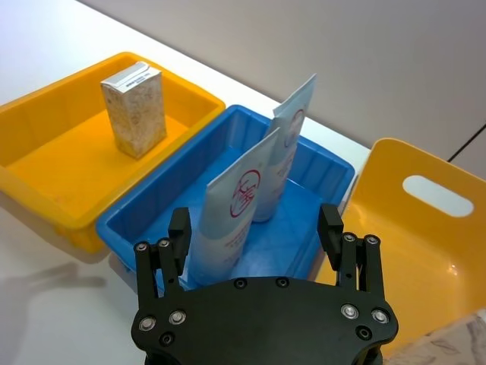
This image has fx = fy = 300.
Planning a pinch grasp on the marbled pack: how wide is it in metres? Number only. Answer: 0.067
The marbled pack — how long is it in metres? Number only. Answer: 0.109
